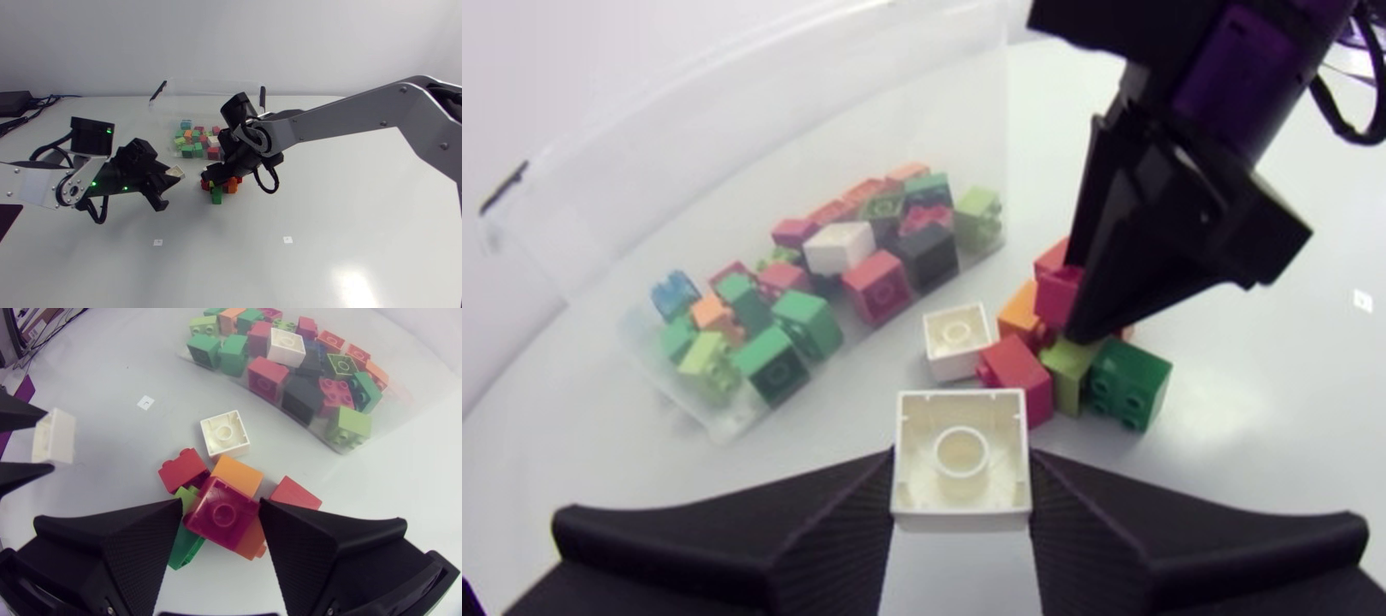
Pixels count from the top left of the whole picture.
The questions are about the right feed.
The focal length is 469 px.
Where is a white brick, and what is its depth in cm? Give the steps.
Position in the image: (963, 443)
Opposite edges: (958, 392), (961, 514)
Apparent size = √((961 − 958)² + (514 − 392)²) = 122 px
True size ≈ 2.9 cm
Depth = focal length × true size / apparent size = 469 × 2.9 / 122 = 11.1 cm
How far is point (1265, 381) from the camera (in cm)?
20.2
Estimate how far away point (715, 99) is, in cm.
13.2
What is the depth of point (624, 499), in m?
0.22
